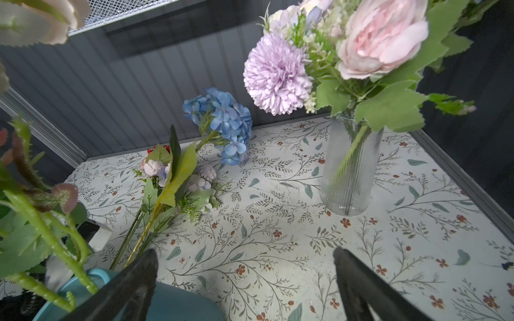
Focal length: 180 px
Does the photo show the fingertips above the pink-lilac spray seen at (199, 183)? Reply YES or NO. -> NO.
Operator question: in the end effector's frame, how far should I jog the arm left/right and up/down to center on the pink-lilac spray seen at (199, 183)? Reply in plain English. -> Move the gripper 111 mm to the left and 161 mm down.
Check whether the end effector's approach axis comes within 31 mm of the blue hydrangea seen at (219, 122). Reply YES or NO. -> NO
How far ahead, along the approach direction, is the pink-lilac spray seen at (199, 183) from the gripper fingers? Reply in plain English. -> That'd be 299 mm.
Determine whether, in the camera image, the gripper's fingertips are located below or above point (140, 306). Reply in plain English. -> The gripper's fingertips appear above point (140, 306) in the camera image.
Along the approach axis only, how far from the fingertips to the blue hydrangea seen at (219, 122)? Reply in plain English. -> Approx. 296 mm.
